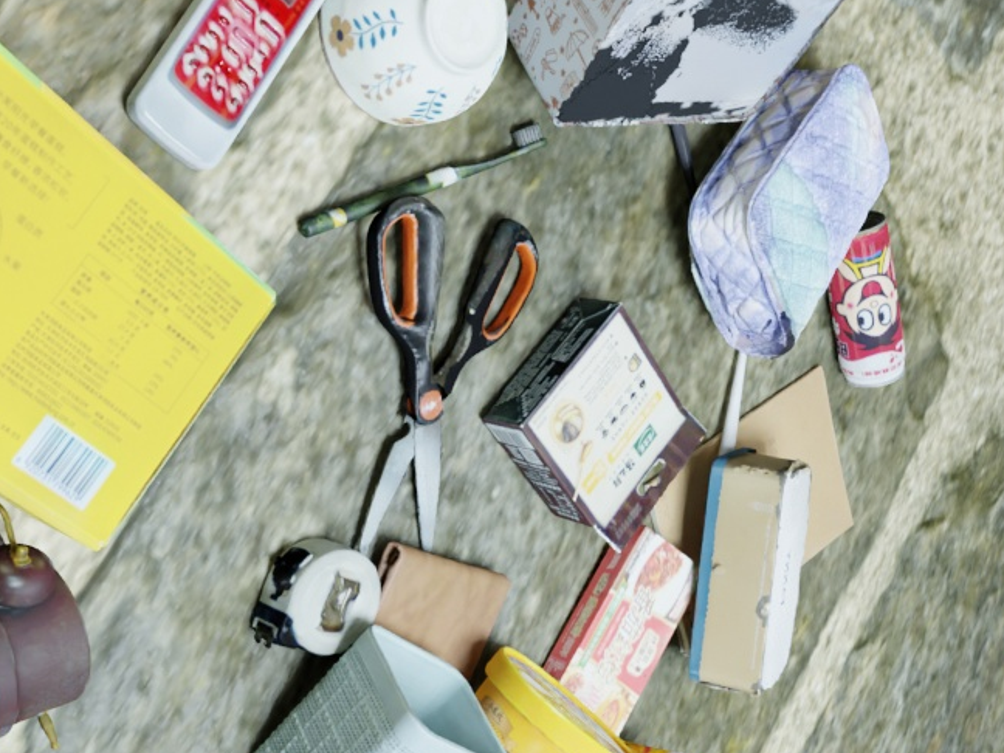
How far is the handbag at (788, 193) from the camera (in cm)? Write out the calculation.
Edges: (859, 66), (715, 327)
True span ≈ 21.2 cm
Span in the image = √((859 − 715)² + (327 − 66)²) = 298 px
Focal length ≈ 1420 px
Depth = focal length × true span / span in the image = 1420 × 21.2 / 298 = 101.0 cm
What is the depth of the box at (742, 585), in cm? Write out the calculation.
Edges: (764, 455), (736, 690)
True span ≈ 17.3 cm
Span in the image = √((764 − 736)² + (690 − 455)²) = 237 px
Depth = focal length × true span / span in the image = 1420 × 17.3 / 237 = 103.7 cm
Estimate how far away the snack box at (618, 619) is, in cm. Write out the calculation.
Edges: (667, 542), (580, 703)
True span ≈ 12.9 cm
Span in the image = √((667 − 580)² + (703 − 542)²) = 183 px
Depth = focal length × true span / span in the image = 1420 × 12.9 / 183 = 100.1 cm
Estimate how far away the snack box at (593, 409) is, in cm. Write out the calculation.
Edges: (651, 354), (539, 495)
True span ≈ 12.0 cm
Span in the image = √((651 − 539)² + (495 − 354)²) = 180 px
Depth = focal length × true span / span in the image = 1420 × 12.0 / 180 = 94.7 cm
